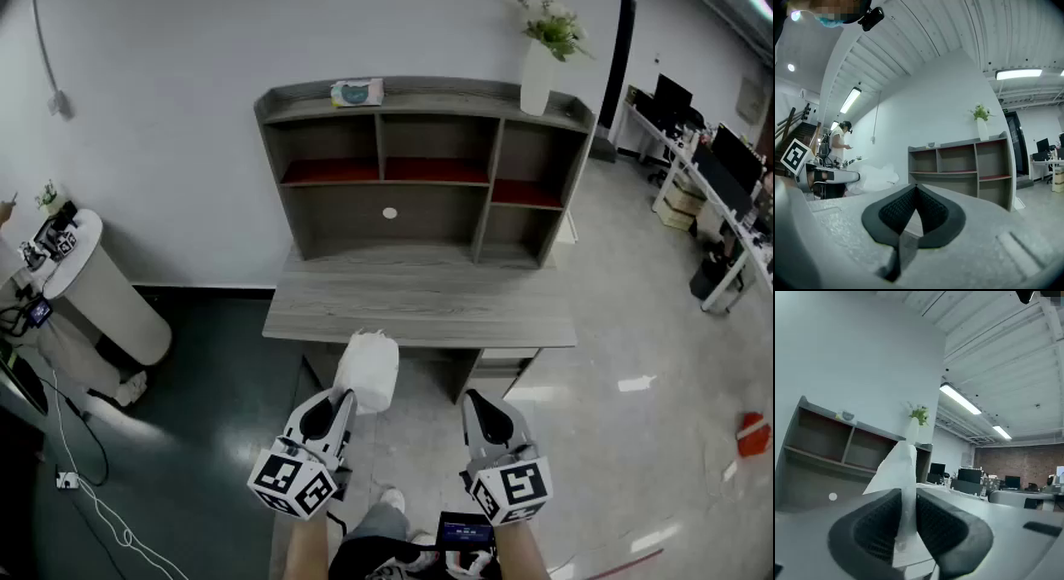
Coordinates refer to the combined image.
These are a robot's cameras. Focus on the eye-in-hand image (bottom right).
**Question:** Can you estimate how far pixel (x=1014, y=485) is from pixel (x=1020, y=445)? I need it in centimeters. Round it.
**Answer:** about 157 centimeters

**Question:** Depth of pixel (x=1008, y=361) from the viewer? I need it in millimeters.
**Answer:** about 1624 millimeters

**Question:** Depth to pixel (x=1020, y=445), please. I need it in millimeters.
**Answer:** about 4419 millimeters

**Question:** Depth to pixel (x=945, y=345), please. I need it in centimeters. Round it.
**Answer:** about 140 centimeters

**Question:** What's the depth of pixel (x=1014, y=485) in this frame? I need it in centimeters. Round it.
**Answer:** about 398 centimeters

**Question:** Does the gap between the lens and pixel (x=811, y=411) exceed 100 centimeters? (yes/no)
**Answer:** no

